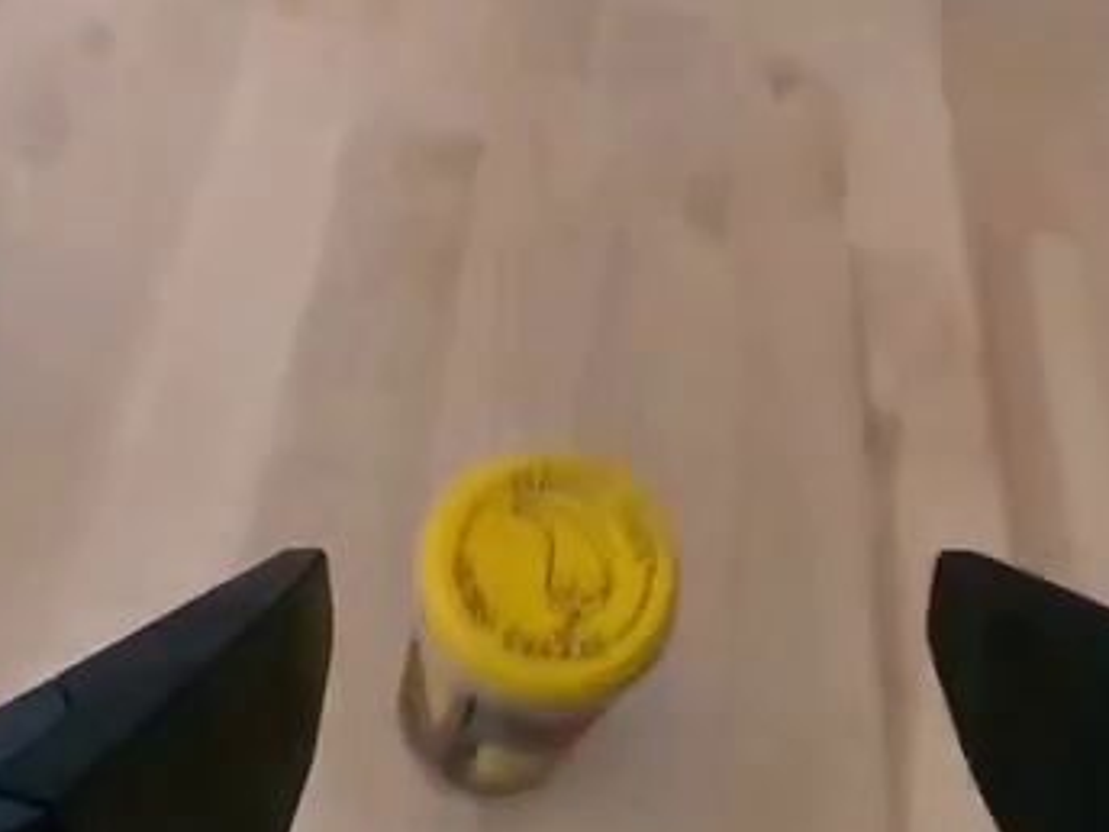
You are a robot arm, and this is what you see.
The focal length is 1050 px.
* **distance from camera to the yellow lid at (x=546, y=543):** 19 centimetres
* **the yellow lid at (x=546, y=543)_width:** 5 centimetres
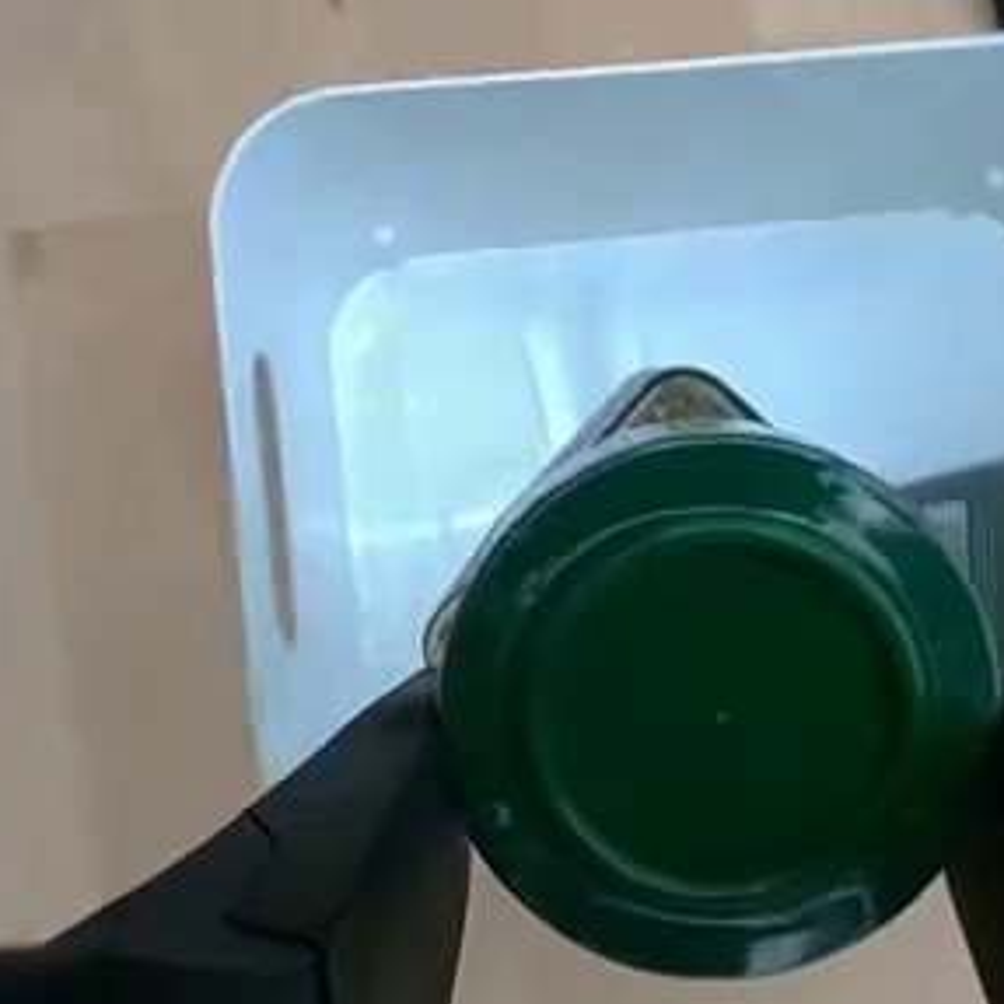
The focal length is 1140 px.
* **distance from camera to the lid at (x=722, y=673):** 9 centimetres
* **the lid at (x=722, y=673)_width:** 4 centimetres
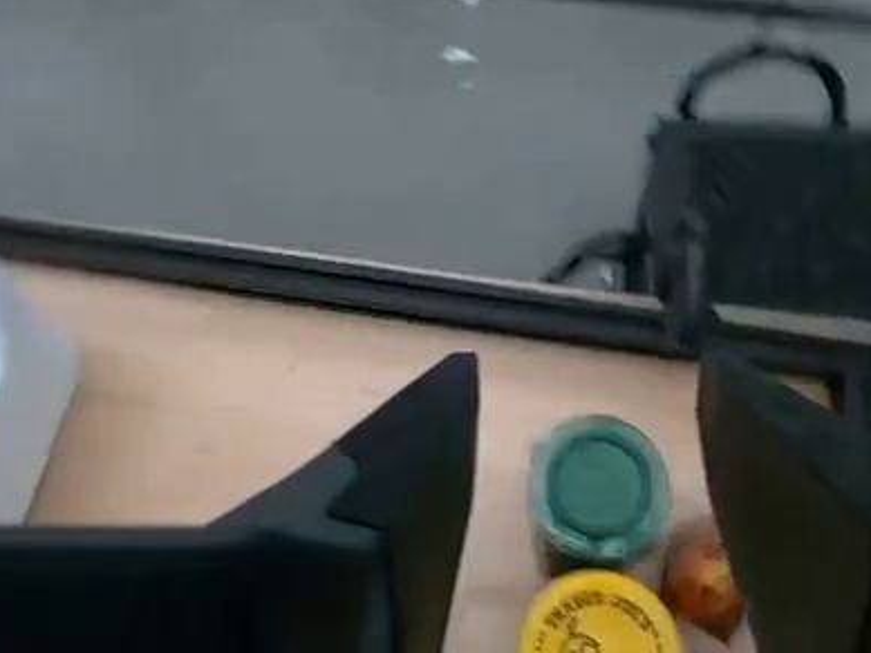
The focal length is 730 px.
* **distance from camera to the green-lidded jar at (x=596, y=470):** 23 centimetres
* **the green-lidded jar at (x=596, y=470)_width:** 4 centimetres
